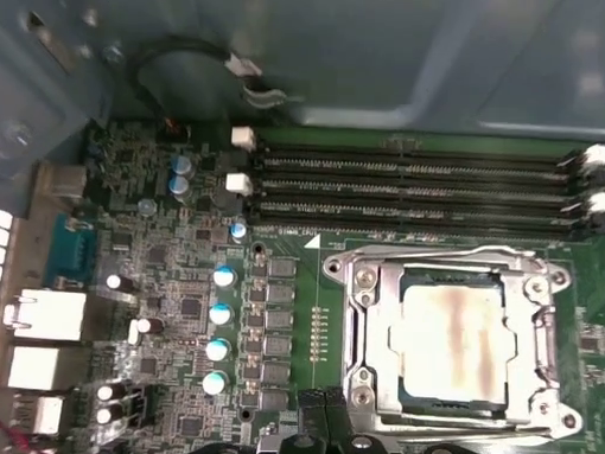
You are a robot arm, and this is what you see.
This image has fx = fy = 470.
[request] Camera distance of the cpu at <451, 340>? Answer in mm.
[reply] Approximately 183mm.
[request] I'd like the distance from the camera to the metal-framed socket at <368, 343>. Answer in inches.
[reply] I'd estimate 7.3in.
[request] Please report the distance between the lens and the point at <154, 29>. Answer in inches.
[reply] Somewhere near 5.9in.
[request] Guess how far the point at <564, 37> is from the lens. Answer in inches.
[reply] Its depth is about 5.7in.
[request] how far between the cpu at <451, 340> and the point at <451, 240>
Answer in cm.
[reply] My estimate is 4.2cm.
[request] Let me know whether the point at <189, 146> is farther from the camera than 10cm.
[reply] yep
